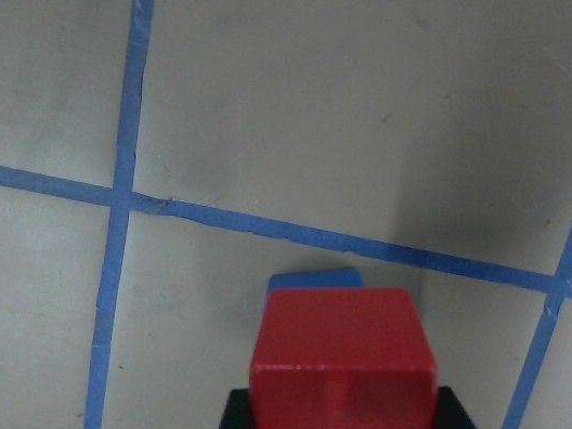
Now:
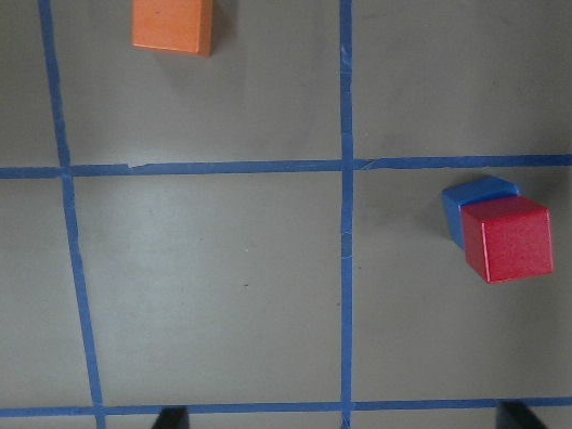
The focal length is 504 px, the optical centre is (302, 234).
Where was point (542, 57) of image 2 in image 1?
[469, 97]
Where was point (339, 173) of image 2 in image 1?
[105, 210]
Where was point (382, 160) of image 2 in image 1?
[181, 205]
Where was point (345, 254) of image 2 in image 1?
[99, 340]
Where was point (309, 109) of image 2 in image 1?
[66, 92]
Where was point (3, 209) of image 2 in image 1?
out of view
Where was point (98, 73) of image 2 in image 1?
out of view
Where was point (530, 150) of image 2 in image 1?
[424, 241]
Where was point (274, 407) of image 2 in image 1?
out of view
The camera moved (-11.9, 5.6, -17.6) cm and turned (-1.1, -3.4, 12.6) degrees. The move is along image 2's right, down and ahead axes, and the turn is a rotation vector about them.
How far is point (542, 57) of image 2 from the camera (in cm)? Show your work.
In image 1: (469, 97)
Lens distortion: small
Without the rotation = (469, 97) rotated by (1.1, 3.4, -12.6) degrees = (468, 46)
Disparity in x = 468 − 542 = -74 px
Pixels from centre = 468 − 302 = 166 px
Depth = (focal length × move right − pixels from centre × move ahead) ÷ disparity = (504 × (-11.9) − 166 × (-17.6)) ÷ (-74) = (-5997.6 − (-2921.6)) ÷ (-74) = -3076 ÷ (-74) = 41.6 cm
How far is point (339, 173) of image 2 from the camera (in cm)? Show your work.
In image 1: (105, 210)
Lens distortion: small
Without the rotation = (105, 210) rotated by (1.1, 3.4, -12.6) degrees = (137, 240)
Disparity in x = 137 − 339 = -202 px
Pixels from centre = 137 − 302 = -165 px
Depth = (focal length × move right − pixels from centre × move ahead) ÷ disparity = (504 × (-11.9) − (-165) × (-17.6)) ÷ (-202) = (-5997.6 − 2904) ÷ (-202) = -8901.6 ÷ (-202) = 44.1 cm
